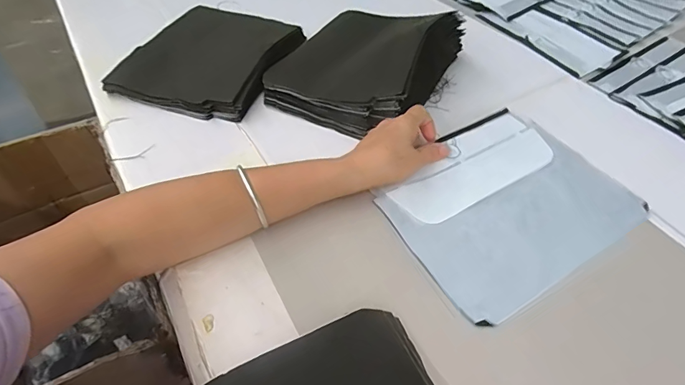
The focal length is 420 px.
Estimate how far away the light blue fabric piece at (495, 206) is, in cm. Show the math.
Endpoints: (453, 304), (620, 182)
True size ≈ 21.7 cm
Apparent size = √((620 - 453)² + (304 - 182)²) = 207 px
Depth = focal length · true size / apparent size = 420 · 21.7 / 207 = 44.0 cm
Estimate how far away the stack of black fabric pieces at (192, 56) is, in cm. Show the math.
Endpoints: (102, 88), (305, 37)
True size ≈ 31.4 cm
Apparent size = √((305 - 102)² + (88 - 37)²) = 209 px
Depth = focal length · true size / apparent size = 420 · 31.4 / 209 = 63.1 cm
